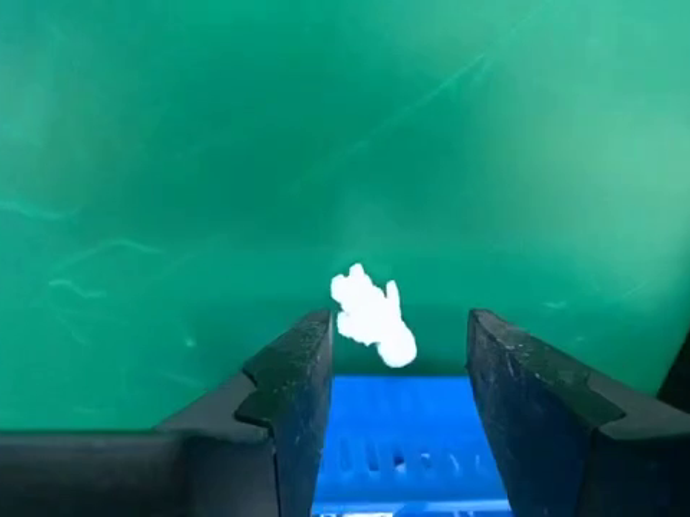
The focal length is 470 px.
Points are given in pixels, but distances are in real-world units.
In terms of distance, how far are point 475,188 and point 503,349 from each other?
0.063 metres

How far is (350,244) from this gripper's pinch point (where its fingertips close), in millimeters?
40

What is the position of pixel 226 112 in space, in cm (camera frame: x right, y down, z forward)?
(-3.0, -3.7, 11.9)

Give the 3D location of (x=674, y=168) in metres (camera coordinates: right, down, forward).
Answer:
(0.098, -0.027, 0.133)

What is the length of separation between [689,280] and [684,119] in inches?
2.27

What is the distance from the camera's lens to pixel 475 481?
0.379 ft

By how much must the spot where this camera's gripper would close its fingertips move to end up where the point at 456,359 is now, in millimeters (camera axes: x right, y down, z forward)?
(23, 17, 53)

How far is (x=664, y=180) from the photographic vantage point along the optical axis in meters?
0.134

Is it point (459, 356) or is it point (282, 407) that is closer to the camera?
point (282, 407)

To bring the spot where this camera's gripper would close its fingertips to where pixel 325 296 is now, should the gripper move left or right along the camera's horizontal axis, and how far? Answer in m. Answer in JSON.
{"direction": "left", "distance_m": 0.022}

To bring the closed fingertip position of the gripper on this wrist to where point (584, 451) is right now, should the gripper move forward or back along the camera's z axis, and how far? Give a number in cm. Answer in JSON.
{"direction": "back", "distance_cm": 4.9}

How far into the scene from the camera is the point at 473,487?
11.3cm

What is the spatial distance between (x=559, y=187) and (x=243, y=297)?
100 mm

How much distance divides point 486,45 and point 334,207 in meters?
0.058

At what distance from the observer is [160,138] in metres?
0.121

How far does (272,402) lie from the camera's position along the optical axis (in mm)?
65

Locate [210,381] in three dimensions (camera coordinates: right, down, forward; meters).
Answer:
(-0.045, 0.042, 0.160)

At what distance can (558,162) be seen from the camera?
130 mm

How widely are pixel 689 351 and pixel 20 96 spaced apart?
0.221 metres

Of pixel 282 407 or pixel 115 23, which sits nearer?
pixel 282 407

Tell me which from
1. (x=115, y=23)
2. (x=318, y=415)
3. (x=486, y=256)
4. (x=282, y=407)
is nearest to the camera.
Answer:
(x=282, y=407)

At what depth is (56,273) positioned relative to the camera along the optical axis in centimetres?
13.8

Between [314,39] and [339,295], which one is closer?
[314,39]

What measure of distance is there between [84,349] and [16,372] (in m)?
0.024

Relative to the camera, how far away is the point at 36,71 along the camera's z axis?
0.112 meters

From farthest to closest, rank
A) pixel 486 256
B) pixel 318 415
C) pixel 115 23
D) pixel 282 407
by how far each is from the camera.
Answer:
1. pixel 486 256
2. pixel 115 23
3. pixel 318 415
4. pixel 282 407

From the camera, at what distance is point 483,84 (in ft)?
0.391
